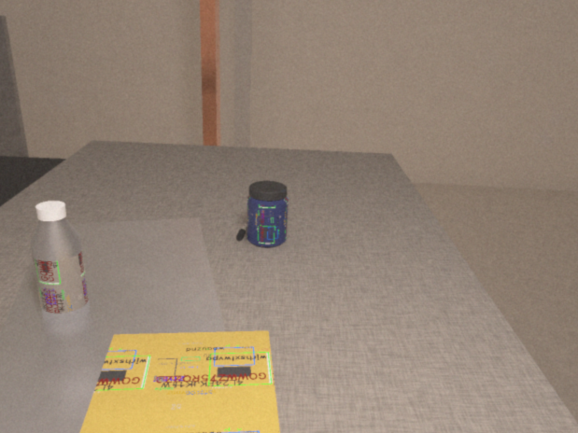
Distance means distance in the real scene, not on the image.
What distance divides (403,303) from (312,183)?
511 mm

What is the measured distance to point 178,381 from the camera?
1.658 feet

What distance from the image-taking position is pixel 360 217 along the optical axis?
988mm

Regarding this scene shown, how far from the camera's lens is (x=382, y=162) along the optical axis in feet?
4.422

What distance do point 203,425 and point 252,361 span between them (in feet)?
0.321

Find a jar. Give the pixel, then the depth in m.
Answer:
[267,214], 0.819 m

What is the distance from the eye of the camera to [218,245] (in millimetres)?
848

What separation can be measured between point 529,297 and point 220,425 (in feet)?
7.689

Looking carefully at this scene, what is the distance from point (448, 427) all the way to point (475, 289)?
0.296 meters

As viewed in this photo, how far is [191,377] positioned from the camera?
1.677ft

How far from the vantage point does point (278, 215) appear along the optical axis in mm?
826

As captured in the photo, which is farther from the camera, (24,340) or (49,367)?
(24,340)

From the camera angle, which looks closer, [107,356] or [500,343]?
[107,356]

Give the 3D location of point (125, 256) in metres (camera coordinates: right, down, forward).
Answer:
(-0.246, 0.060, 0.798)

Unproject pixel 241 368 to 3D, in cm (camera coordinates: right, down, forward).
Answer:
(-4.8, 15.3, 52.7)

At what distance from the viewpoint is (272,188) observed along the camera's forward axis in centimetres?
83.0

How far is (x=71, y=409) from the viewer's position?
0.497 m
